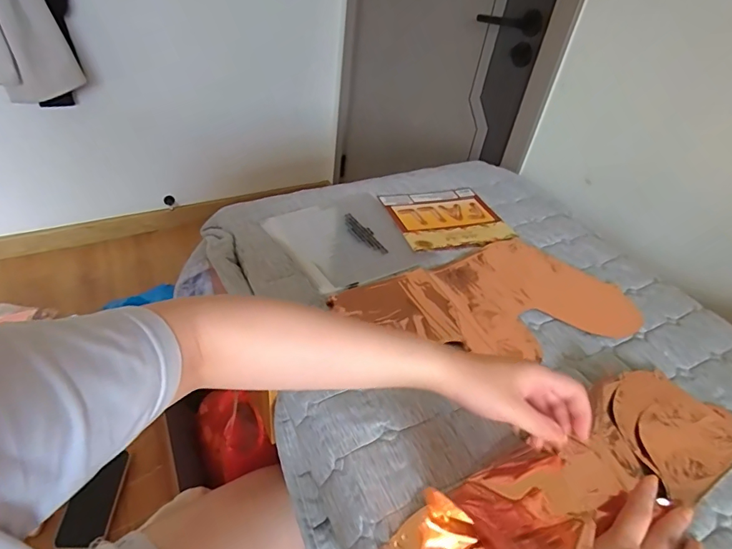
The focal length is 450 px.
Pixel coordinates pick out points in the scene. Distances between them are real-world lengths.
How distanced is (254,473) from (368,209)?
0.448m

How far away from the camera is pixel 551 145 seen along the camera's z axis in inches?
41.50

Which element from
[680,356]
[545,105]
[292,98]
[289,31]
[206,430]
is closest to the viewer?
[680,356]

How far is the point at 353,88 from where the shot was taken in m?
2.092

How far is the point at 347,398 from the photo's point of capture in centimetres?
47.8

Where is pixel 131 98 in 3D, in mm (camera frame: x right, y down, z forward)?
(-789, -590, 1467)

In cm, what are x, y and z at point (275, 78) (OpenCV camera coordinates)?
(-37.0, -79.4, 179.2)

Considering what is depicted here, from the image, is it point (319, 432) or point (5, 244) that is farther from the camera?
point (5, 244)

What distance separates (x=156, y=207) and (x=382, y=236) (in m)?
1.404

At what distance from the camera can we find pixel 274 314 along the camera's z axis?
38.7 cm

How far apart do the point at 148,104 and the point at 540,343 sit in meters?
1.502

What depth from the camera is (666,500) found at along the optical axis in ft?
1.417

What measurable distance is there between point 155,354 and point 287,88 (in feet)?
5.769

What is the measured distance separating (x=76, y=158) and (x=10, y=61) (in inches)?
18.53

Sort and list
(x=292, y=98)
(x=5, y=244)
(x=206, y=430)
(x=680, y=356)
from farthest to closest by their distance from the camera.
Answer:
(x=292, y=98) > (x=5, y=244) > (x=206, y=430) > (x=680, y=356)

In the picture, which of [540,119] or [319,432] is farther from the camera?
[540,119]

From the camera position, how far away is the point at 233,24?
4.911 feet

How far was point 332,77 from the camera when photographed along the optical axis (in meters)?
1.932

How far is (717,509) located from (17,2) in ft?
5.070

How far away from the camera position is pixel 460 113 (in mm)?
2340

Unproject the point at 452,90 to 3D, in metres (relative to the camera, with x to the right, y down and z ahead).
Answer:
(0.428, -0.922, 2.261)

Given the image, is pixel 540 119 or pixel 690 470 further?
pixel 540 119

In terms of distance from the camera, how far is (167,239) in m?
1.704
